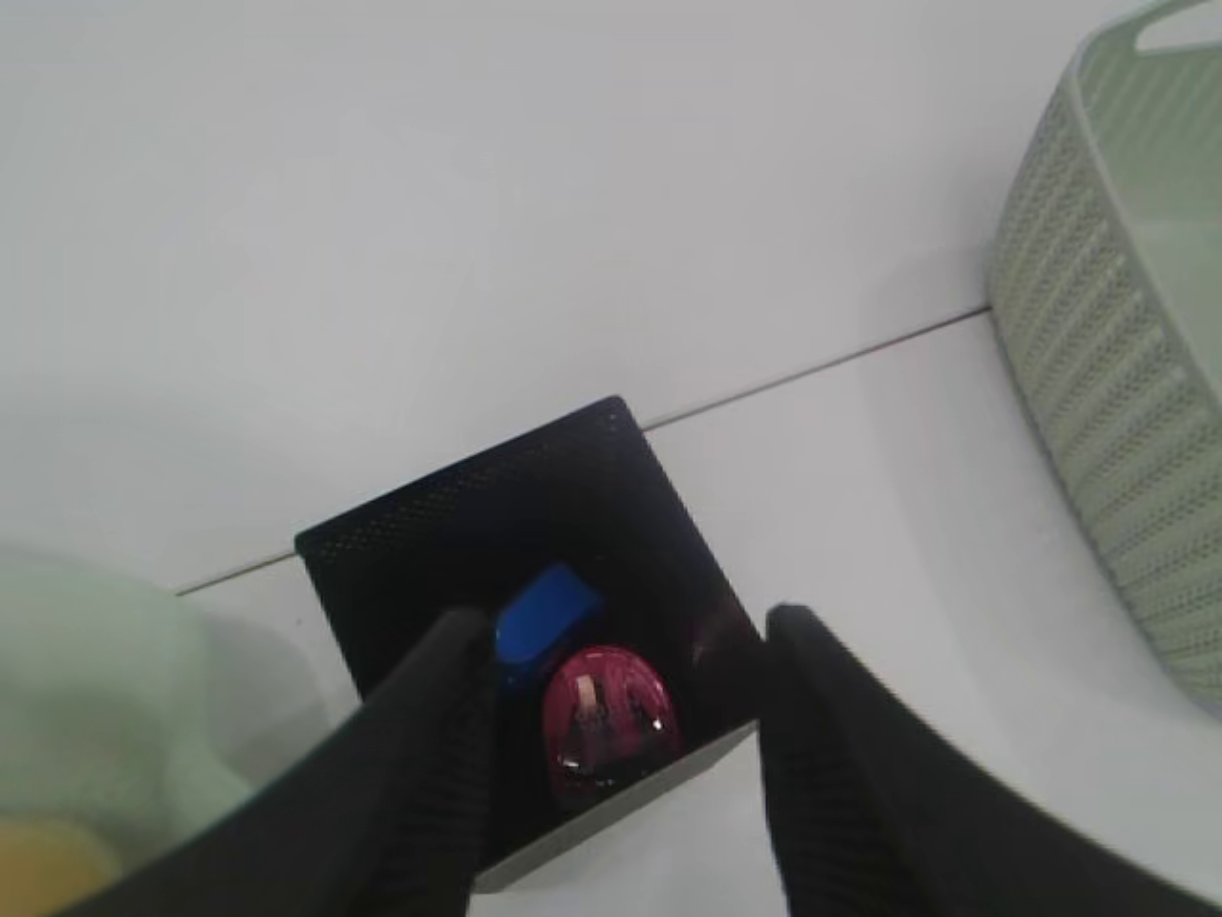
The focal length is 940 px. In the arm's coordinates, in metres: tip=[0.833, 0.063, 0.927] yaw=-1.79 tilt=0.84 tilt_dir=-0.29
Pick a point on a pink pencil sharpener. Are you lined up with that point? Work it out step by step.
Pink pencil sharpener: pixel (608, 713)
Spot straight below the gripper: (601, 741)
Error right in the image ≈ 0.001 m
Error up in the image ≈ 0.005 m
Image right, in the arm's axes = (cos(yaw), sin(yaw)) = (cos(-1.79), sin(-1.79)) = (-0.217, -0.976)
Image up, in the arm's axes = (-sin(yaw), cos(yaw)) = (0.976, -0.217)
Move = error right × image right + error up × image up = 0.001 × (-0.217, -0.976) + 0.005 × (0.976, -0.217) = (0.005, -0.002) m
New position = tip + move = (0.833, 0.063) + (0.005, -0.002) = (0.838, 0.061) m
Distance to move = √(0.005² + (-0.002)²) = 0.005 m
Lined up (within 0.02 m)? 0.005 < 0.02, so yes
